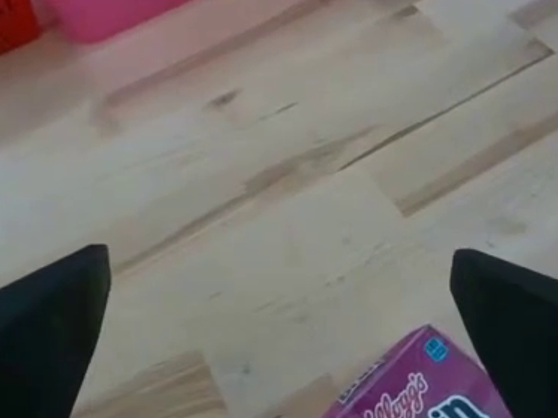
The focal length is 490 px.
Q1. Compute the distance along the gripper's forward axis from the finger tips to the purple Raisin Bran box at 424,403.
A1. Looks like 44 mm.

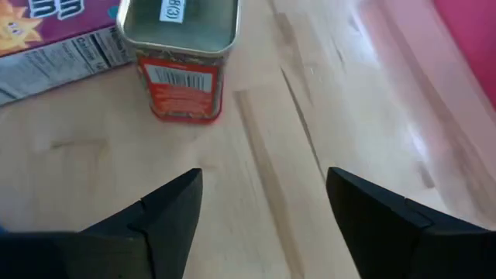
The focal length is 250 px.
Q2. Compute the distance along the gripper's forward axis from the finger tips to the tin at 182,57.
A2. Looks like 17 mm.

